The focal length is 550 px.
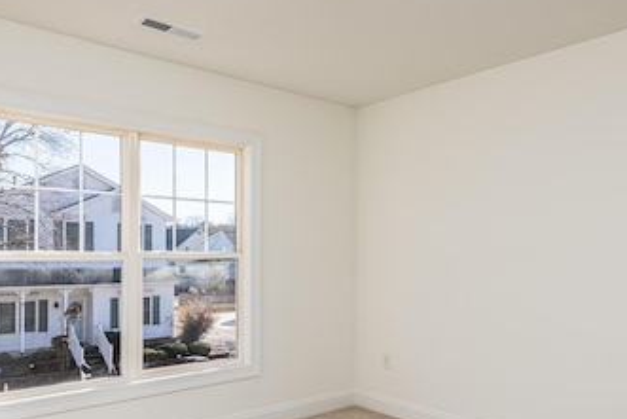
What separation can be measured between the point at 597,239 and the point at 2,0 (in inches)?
133

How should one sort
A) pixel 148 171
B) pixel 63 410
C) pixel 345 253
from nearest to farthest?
1. pixel 63 410
2. pixel 148 171
3. pixel 345 253

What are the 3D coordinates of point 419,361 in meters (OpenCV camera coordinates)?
(0.80, 1.15, 4.01)

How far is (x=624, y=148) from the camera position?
3.03 m

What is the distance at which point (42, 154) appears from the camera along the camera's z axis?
321 centimetres

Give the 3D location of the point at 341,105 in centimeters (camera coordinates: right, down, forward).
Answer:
(24, -84, 458)

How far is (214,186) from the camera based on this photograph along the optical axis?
12.9ft

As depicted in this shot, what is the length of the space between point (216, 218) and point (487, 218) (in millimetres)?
1891

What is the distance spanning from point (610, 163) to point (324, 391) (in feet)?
8.65

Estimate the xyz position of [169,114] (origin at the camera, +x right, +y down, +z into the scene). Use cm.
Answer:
(-92, -59, 359)

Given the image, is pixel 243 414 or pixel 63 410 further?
pixel 243 414

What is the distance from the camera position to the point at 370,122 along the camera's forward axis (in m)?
4.57

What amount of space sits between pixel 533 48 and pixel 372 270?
79.8 inches

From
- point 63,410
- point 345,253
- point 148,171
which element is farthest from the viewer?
point 345,253

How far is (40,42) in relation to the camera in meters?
3.13

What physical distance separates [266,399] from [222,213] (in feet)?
4.59

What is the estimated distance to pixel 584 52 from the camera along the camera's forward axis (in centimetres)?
323

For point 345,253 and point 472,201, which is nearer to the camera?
point 472,201

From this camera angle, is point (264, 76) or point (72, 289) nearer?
point (72, 289)

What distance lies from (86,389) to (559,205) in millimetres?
3039

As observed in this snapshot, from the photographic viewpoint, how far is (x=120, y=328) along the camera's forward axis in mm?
3398

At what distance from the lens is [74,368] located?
3.22 meters

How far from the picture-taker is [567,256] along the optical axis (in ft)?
10.6
